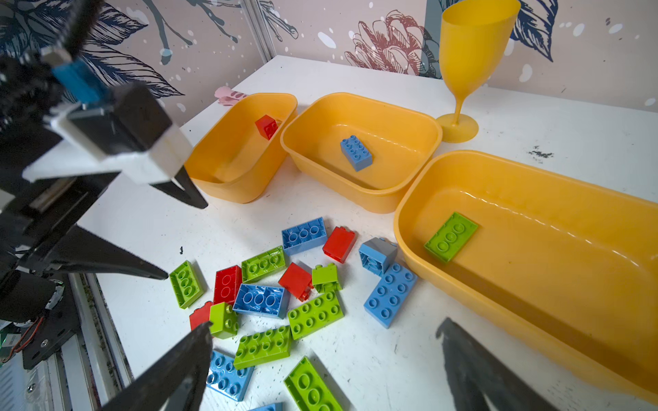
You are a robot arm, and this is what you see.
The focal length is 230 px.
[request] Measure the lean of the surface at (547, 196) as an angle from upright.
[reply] about 6°
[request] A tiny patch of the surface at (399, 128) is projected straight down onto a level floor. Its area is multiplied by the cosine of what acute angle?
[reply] about 81°
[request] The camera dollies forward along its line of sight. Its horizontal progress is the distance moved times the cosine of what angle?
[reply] about 52°
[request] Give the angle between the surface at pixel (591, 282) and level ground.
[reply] about 3°
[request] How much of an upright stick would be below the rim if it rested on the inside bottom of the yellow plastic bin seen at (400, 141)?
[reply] about 0.062 meters
